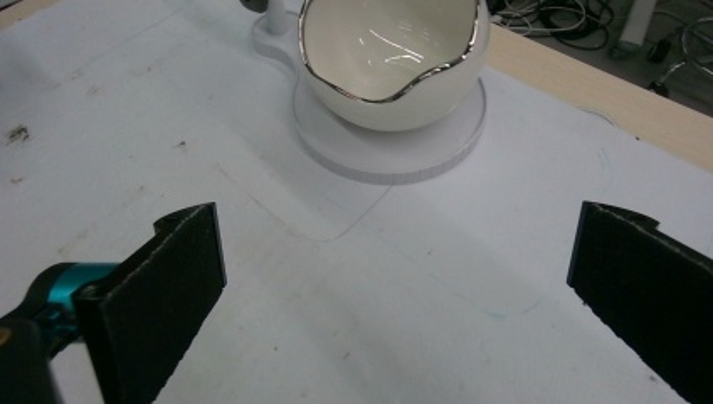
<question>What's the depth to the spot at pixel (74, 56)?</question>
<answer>379 mm.</answer>
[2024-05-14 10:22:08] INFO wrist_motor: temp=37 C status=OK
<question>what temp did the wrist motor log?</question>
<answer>37 C</answer>
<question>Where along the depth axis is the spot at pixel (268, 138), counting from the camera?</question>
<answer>310 mm.</answer>
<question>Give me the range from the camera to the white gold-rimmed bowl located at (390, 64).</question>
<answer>317 mm.</answer>
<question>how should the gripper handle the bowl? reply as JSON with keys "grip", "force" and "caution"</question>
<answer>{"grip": "pinch the bowl wall at the rim, one finger inside and one outside", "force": "gentle", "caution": "looks like glazed ceramic, so avoid knocks and scraping the shiny rim"}</answer>
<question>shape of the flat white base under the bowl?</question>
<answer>round disc</answer>
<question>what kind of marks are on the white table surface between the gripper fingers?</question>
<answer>thin, faint curved lines</answer>
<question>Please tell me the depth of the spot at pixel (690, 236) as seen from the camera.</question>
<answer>252 mm.</answer>
